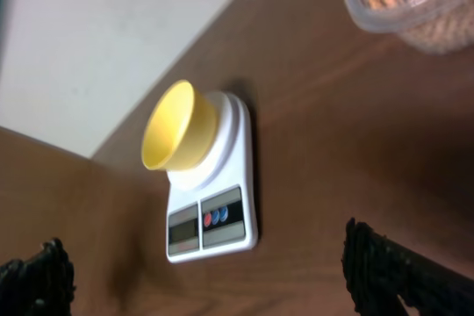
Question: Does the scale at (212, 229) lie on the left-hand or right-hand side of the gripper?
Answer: Right.

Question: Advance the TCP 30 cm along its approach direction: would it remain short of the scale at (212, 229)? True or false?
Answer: False.

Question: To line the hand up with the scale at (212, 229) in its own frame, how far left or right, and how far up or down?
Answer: 1.6 cm right, 13.2 cm down.

